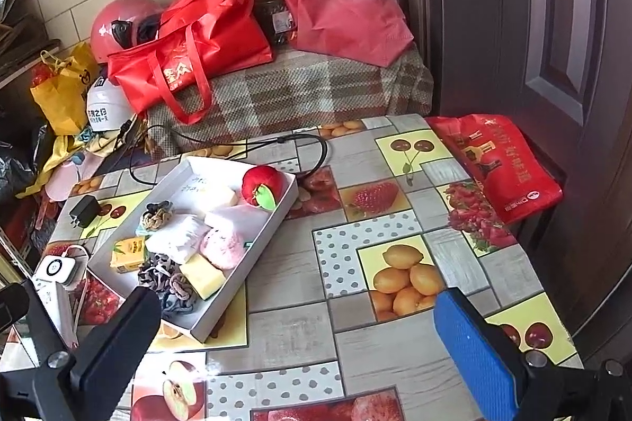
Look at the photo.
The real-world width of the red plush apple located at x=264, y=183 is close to 6.9 cm.
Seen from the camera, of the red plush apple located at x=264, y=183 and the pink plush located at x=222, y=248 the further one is the red plush apple.
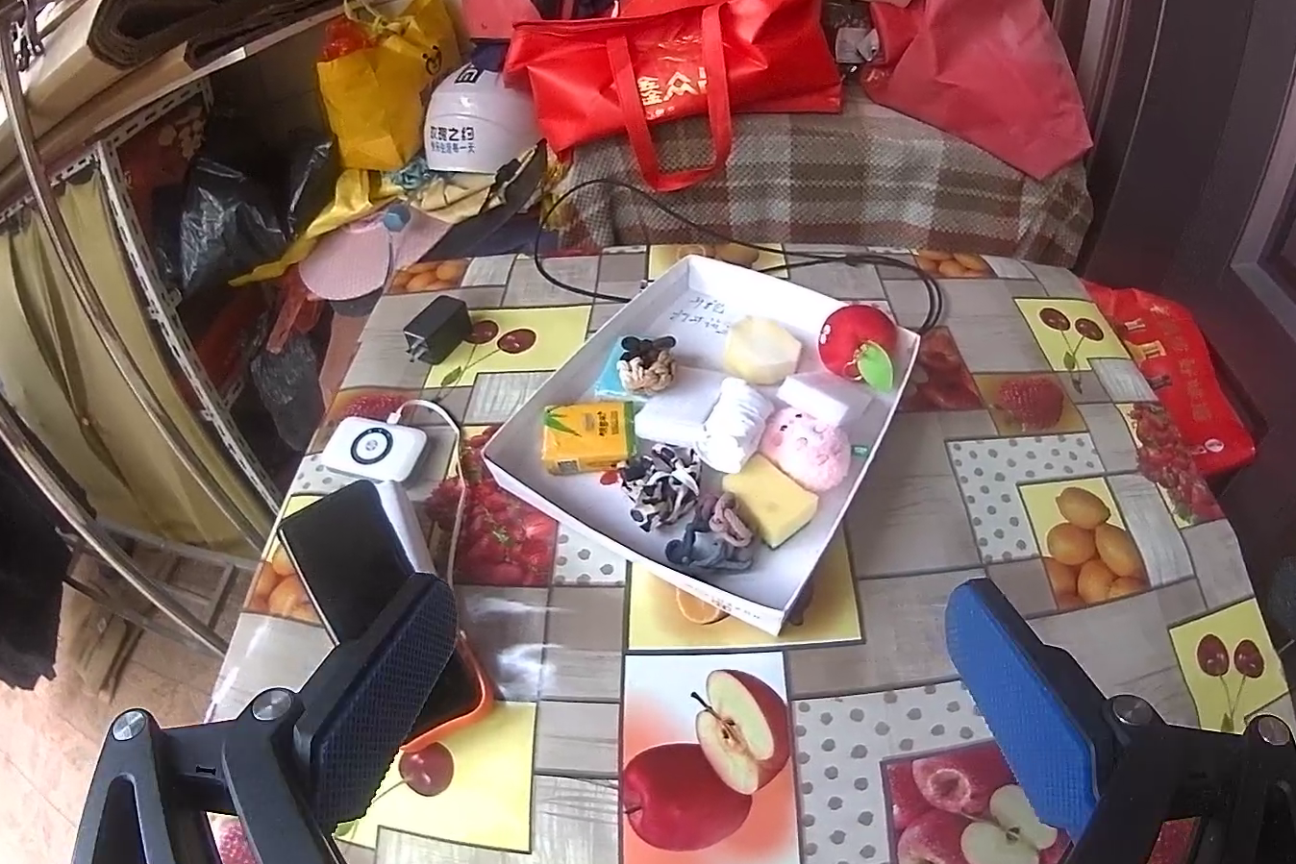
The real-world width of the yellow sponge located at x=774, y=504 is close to 4.2 cm.
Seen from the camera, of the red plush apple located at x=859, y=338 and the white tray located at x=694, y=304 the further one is the white tray.
